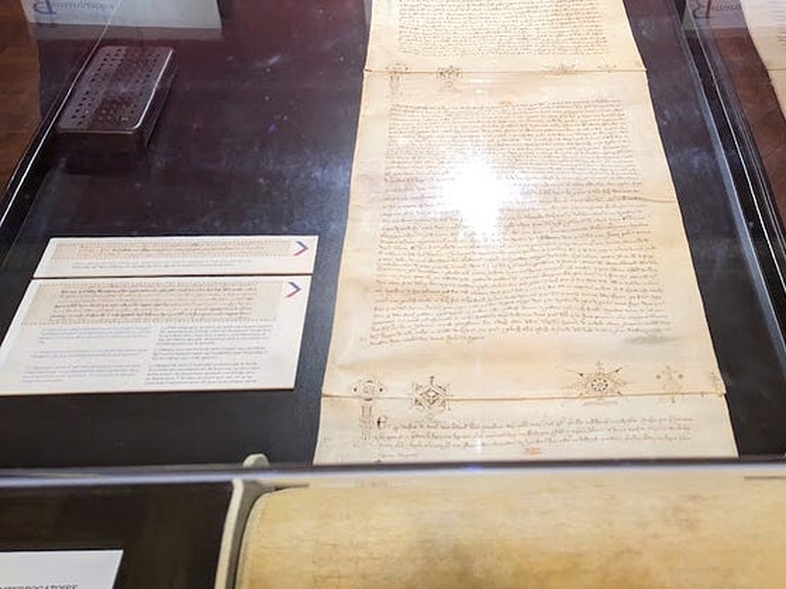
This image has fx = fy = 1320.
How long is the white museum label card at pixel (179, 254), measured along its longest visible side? approximately 0.33 m
